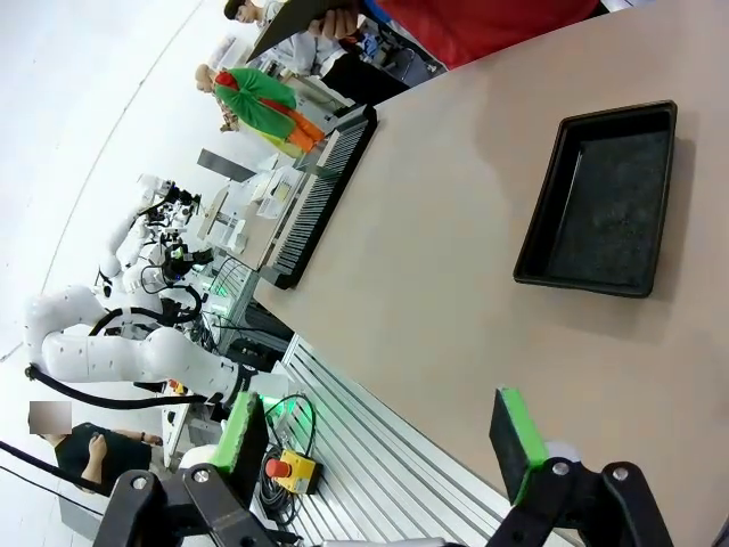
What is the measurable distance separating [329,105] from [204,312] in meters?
3.733

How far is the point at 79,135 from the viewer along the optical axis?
415.5 cm

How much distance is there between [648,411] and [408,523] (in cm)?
43.4

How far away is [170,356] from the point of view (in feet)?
2.820

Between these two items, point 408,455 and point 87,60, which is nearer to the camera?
point 408,455

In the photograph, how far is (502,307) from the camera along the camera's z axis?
39.5 cm

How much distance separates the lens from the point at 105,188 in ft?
14.696

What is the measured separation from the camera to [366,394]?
782mm

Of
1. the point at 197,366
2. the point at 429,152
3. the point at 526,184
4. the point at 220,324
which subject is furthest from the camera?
the point at 220,324

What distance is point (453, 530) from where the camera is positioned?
47.2 centimetres

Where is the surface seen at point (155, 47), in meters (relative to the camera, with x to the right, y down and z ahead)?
(-2.824, -3.149, 4.353)

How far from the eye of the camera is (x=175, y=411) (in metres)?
2.081

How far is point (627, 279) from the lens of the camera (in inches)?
10.95

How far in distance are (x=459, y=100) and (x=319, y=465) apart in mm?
758

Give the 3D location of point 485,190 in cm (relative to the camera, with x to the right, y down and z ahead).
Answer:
(15.2, -11.5, 49.5)

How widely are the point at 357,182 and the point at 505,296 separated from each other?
55.3 centimetres

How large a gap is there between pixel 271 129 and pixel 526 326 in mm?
3667

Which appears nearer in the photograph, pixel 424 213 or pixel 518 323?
pixel 518 323

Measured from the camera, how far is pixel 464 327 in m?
0.428

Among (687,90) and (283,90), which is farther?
(283,90)

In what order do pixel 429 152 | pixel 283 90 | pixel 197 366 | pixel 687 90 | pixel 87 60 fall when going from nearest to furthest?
pixel 687 90 < pixel 429 152 < pixel 197 366 < pixel 283 90 < pixel 87 60

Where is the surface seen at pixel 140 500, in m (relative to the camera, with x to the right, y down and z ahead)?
(-0.055, 0.053, 0.079)

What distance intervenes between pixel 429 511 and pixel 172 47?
5.903 m
